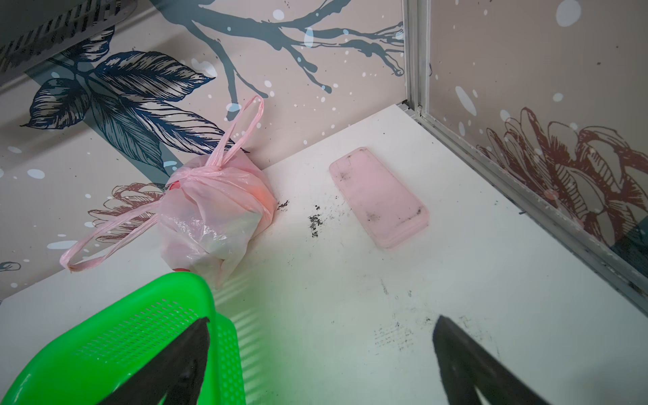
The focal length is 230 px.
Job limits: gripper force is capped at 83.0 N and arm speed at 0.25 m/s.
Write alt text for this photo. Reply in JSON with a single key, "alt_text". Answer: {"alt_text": "A white surface with a tied pink plastic bag, a flat pink rectangular object and a bright green basket, in front of patterned wall panels, with dark gripper fingers at the bottom edge."}
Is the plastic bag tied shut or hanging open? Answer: The plastic bag is tied shut.
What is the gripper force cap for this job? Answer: 83.0 N
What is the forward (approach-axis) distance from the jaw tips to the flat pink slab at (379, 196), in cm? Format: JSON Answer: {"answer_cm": 27.2}
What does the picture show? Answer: A gripper's view of a marked white surface holding a pink plastic bag, a flat pink rounded rectangle and part of a green basket, with leaf and branch patterns on the wall behind.
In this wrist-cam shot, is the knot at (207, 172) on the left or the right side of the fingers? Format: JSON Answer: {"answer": "left"}
